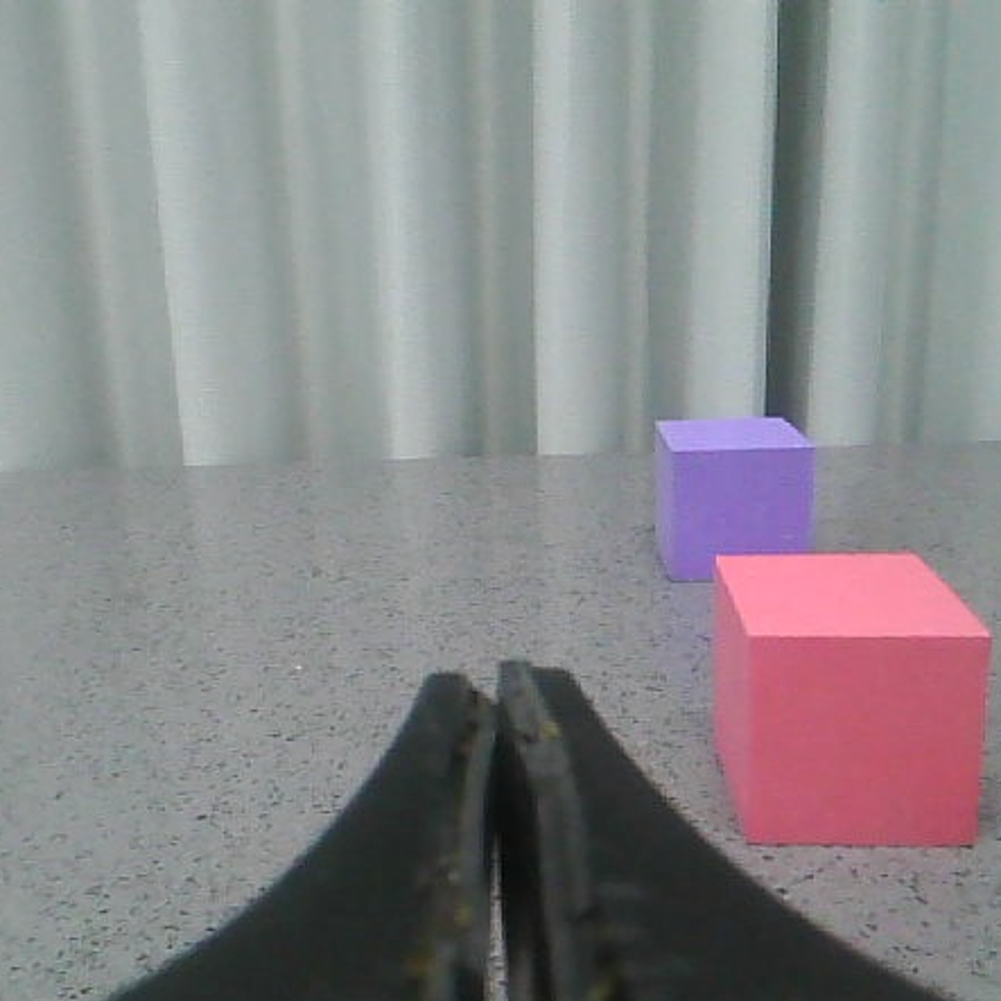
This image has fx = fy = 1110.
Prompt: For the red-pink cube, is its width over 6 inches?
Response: No.

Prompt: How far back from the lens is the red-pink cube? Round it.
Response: 11 inches.

